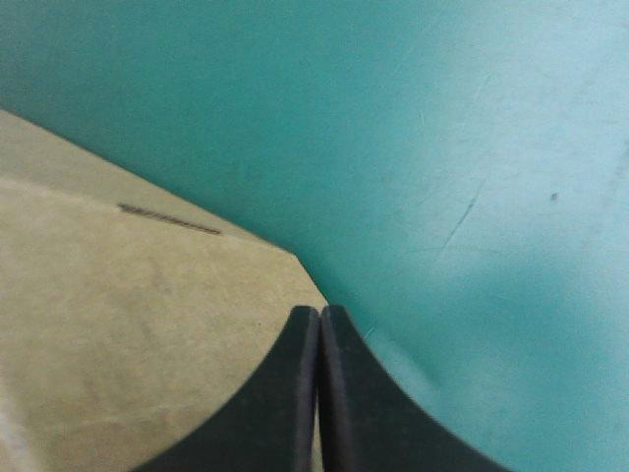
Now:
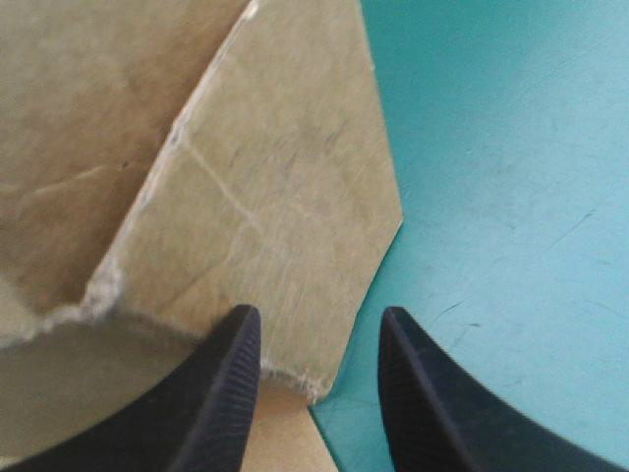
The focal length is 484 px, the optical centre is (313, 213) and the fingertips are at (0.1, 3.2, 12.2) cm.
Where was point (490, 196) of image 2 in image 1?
[381, 207]
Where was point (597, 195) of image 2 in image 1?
[474, 182]
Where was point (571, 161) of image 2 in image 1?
[444, 152]
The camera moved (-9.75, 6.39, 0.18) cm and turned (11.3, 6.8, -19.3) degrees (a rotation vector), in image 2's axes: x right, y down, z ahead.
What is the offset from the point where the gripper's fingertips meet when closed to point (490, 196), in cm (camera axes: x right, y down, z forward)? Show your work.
Same point in image 1: (381, 207)
Lens distortion: small
With the camera's turn undone = (381, 207) rotated by (-11.3, -6.8, 19.3) degrees = (307, 315)
Disparity in x = 307 − 490 = -183 px
Pixels from centre = 307 − 313 = -6 px
Depth = (focal length × move right − pixels from centre × move ahead) ÷ disparity = (484 × (-9.75) − (-6) × 0.18) ÷ (-183) = (-4719 − (-1.08)) ÷ (-183) = -4717.92 ÷ (-183) = 25.8 cm
Right of the camera = (x − centre x) × depth ÷ focal length = (490 − 313) × 25.8 ÷ 484 = 9.4 cm
Down from the camera = (y − centre y) × depth ÷ focal length = (196 − 213) × 25.8 ÷ 484 = -0.9 cm
Offset = (right, down, depth) − fingertips = (9.4, -0.9, 25.8) − (0.1, 3.2, 12.2) = (9.3, -4.1, 13.6) cm
Between the fingers? no
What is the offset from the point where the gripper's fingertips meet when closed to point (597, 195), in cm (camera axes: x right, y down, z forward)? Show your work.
Same point in image 1: (474, 182)
Lens distortion: small
With the camera's turn undone = (474, 182) rotated by (-11.3, -6.8, 19.3) degrees = (401, 321)
Disparity in x = 401 − 597 = -196 px
Pixels from centre = 401 − 313 = 88 px
Depth = (focal length × move right − pixels from centre × move ahead) ÷ disparity = (484 × (-9.75) − 88 × 0.18) ÷ (-196) = (-4719 − 15.84) ÷ (-196) = -4734.84 ÷ (-196) = 24.2 cm
Right of the camera ≈ 14.0 cm
Down from the camera ≈ -0.9 cm
Offset = (right, down, depth) − fingertips = (14.0, -0.9, 24.2) − (0.1, 3.2, 12.2) = (13.9, -4.1, 12.0) cm
Between the fingers? no
